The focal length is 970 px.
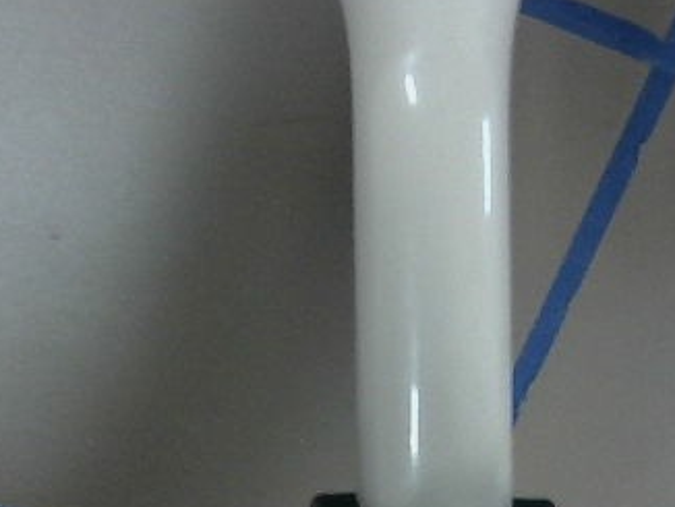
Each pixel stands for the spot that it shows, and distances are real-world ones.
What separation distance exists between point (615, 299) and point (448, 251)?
0.217 meters

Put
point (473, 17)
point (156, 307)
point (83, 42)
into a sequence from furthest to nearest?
point (156, 307) > point (83, 42) > point (473, 17)

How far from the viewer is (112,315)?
1.118 feet

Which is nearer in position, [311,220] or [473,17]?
[473,17]

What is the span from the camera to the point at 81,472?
0.354 m

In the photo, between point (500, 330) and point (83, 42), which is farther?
point (83, 42)

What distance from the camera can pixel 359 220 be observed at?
5.91 inches

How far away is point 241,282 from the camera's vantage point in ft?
1.113

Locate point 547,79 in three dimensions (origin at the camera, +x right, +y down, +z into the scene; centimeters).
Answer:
(7.0, -5.8, 32.6)

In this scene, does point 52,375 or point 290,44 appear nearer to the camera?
point 290,44

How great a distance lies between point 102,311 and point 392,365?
21.6 cm

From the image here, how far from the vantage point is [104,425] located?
0.350 m

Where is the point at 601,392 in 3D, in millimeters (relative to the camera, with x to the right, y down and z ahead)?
(97, 51, 351)

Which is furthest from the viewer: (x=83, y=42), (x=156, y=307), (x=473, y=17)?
(x=156, y=307)

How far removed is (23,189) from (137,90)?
0.169 ft

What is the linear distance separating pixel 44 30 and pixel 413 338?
221 mm

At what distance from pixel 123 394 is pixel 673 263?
202 millimetres

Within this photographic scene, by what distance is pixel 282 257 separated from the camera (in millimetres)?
337

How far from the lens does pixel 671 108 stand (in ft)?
1.078

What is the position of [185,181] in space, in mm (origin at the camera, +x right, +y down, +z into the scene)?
(-51, -24, 331)

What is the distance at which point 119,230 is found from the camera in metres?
0.334

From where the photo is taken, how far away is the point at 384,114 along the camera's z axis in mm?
146
